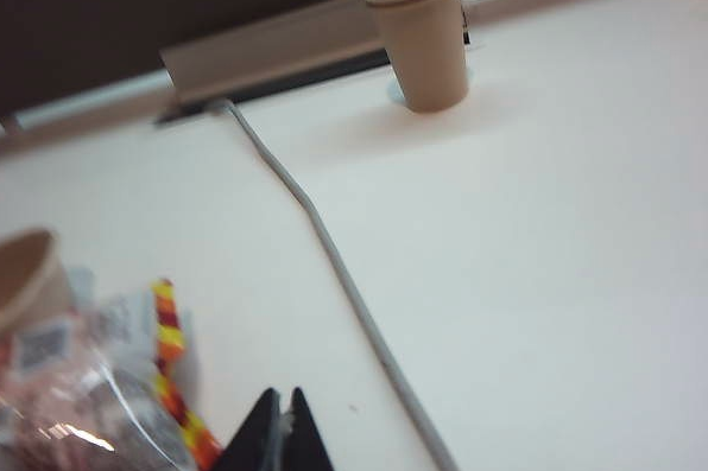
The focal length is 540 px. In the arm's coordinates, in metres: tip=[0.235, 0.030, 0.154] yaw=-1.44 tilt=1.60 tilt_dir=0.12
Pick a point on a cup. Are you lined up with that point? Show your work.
Cup: pixel (422, 34)
Going straight down, the gripper lands: below the picture
Error right in the picture ~ 0.056 m
Error up in the picture ~ 0.343 m
Picture right, in the arm's axes = (cos(yaw), sin(yaw)) = (cos(-1.44), sin(-1.44)) = (0.130, -0.991)
Picture up, in the arm's axes = (-sin(yaw), cos(yaw)) = (0.991, 0.130)
Move = error right * picture right + error up * picture up = 0.056 * (0.130, -0.991) + 0.343 * (0.991, 0.130) = (0.347, -0.011) m
New position = tip + move = (0.235, 0.030) + (0.347, -0.011) = (0.582, 0.019) m
Length of the move = sqrt(0.347**2 + (-0.011)**2) = 0.347 m
Lined up (within 0.02 m)? 0.347 >= 0.02, so no
